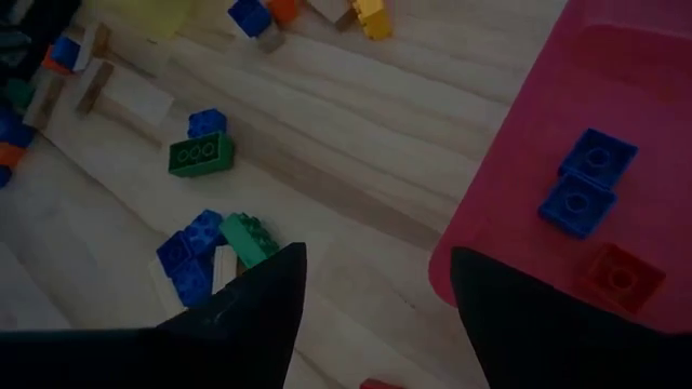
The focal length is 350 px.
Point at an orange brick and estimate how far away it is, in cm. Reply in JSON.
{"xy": [11, 151], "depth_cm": 48.1}
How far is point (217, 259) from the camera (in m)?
0.32
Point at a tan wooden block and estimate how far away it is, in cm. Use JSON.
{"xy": [100, 70], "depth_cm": 46.3}
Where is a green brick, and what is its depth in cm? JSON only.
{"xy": [200, 156], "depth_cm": 35.0}
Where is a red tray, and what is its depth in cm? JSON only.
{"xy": [609, 82], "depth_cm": 25.9}
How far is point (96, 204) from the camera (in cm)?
41.3
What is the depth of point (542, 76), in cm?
27.6
